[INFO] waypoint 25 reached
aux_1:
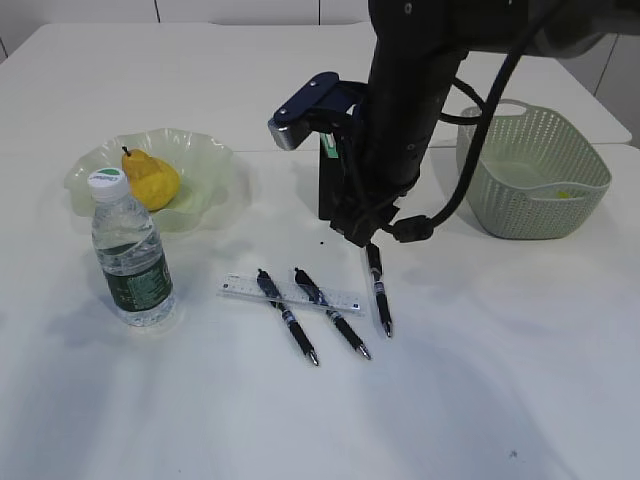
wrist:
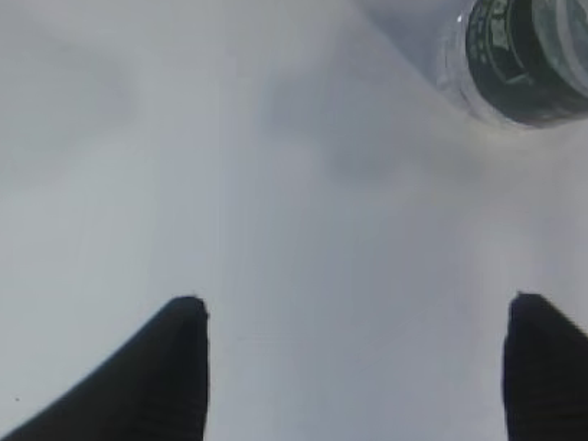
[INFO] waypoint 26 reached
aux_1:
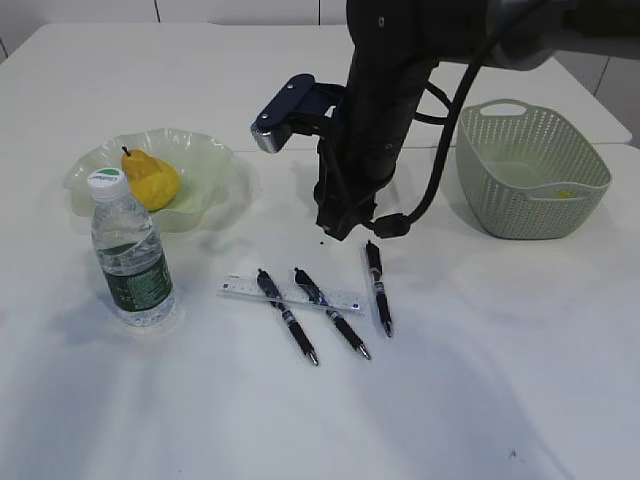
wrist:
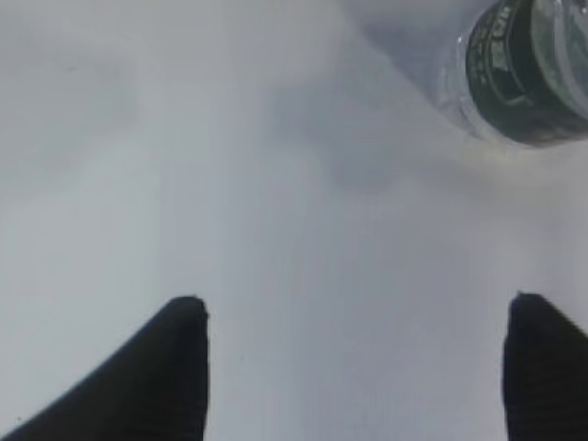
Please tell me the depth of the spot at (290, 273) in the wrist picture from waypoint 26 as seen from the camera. about 10.8 inches
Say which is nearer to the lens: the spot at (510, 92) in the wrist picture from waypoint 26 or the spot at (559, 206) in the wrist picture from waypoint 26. the spot at (510, 92) in the wrist picture from waypoint 26
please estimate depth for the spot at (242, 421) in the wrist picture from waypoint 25 about 10.7 inches
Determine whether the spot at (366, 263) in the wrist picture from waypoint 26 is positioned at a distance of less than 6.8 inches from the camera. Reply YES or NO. NO
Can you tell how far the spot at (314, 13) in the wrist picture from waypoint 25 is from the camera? about 10.8 inches
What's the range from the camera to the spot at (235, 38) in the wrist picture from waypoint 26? about 10.7 inches
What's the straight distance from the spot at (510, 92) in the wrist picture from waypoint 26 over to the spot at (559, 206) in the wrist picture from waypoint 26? about 3.3 inches
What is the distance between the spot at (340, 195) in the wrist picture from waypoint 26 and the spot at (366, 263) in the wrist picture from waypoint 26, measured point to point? about 1.1 inches
